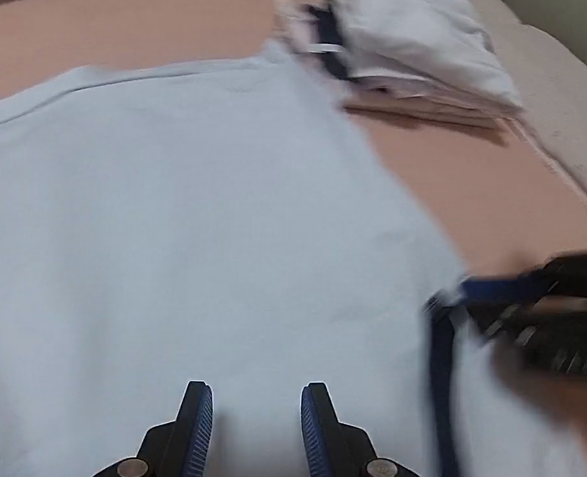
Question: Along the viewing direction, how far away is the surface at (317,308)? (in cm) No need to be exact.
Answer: about 20cm

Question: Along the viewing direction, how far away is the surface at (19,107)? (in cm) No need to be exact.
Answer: about 25cm

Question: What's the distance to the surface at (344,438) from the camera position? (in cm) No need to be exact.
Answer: about 9cm

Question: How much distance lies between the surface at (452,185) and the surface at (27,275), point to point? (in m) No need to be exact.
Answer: about 0.31m

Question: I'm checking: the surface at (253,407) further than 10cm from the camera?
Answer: yep

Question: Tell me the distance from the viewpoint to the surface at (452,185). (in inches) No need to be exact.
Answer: about 12in

